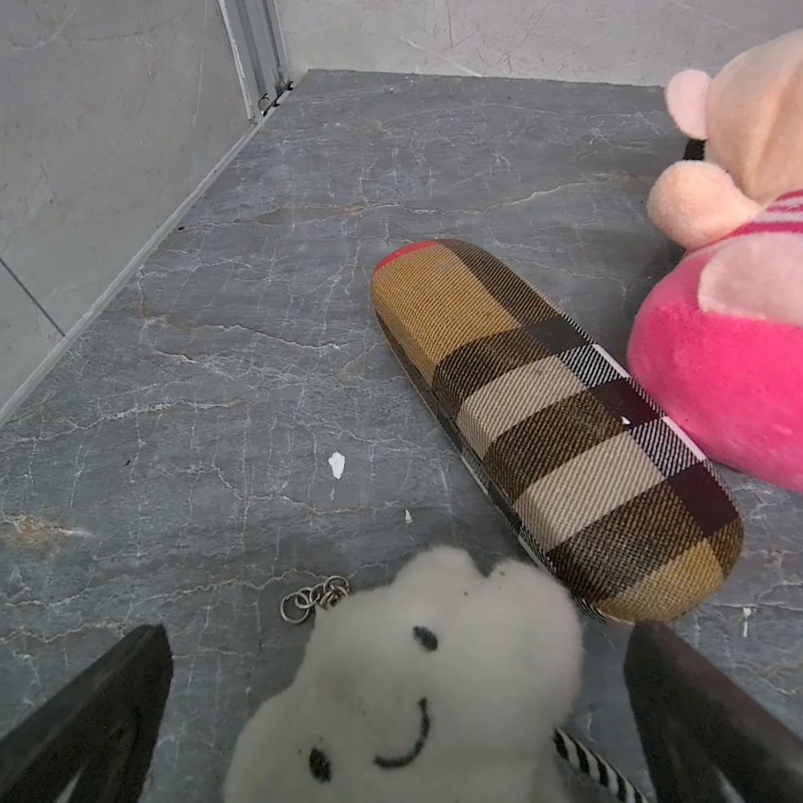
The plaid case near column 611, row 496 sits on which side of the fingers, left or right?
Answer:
right
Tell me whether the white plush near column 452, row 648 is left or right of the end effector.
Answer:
right
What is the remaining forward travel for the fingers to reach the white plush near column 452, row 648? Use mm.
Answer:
8 mm
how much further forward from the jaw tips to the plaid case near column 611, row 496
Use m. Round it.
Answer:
0.04 m
